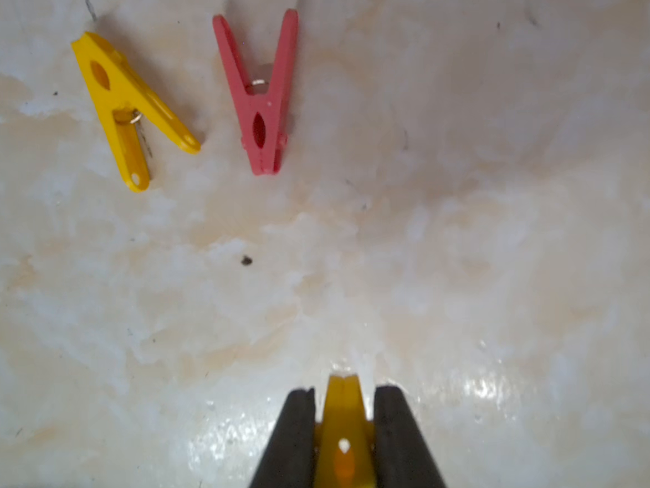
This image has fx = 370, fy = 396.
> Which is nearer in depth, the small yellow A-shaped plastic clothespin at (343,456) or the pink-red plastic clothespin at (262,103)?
small yellow A-shaped plastic clothespin
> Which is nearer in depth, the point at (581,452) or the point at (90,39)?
point at (90,39)
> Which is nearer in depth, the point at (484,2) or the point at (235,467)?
point at (484,2)
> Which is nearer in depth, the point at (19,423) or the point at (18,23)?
point at (18,23)
